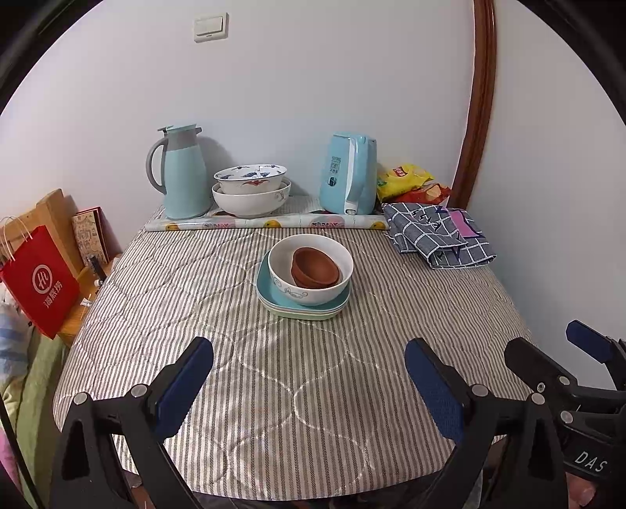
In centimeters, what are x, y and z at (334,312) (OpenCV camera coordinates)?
(3.5, 5.6, 33.2)

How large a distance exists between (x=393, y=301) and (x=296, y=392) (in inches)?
8.76

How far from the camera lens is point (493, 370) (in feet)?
0.92

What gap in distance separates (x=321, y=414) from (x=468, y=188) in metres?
0.81

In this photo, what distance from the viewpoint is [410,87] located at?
490mm

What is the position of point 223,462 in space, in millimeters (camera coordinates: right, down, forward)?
(-94, 208, 189)

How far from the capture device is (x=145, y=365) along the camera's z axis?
26.3 cm

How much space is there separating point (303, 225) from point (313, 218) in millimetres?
26

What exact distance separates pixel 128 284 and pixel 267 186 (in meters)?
0.36

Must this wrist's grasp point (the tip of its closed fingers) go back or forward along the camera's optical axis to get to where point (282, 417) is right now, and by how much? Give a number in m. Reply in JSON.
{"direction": "forward", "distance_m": 0.110}

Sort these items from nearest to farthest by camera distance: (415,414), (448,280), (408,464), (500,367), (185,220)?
(408,464)
(415,414)
(500,367)
(448,280)
(185,220)

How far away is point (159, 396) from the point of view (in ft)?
0.21

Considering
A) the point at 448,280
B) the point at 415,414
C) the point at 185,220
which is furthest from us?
the point at 185,220

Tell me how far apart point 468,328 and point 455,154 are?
0.61 meters

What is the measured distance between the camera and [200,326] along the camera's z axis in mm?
325

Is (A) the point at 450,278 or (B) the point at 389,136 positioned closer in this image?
(A) the point at 450,278

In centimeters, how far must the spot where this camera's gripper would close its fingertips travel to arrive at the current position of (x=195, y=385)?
6.7

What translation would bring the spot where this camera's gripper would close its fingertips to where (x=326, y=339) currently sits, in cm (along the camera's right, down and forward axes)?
(2.4, 5.9, 19.6)

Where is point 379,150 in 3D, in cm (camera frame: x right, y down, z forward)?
(20.7, -35.8, 62.0)

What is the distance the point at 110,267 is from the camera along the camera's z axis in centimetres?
65.2

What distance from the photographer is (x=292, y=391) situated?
10.50 inches

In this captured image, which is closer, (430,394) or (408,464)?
(430,394)

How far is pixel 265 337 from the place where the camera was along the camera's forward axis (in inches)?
12.74

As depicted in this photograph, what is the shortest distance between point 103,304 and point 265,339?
32.7 centimetres

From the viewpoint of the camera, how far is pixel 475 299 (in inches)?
15.65

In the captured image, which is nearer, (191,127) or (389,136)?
(191,127)

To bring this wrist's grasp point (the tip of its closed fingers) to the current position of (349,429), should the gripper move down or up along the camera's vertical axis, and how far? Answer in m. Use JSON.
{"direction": "down", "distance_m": 0.146}
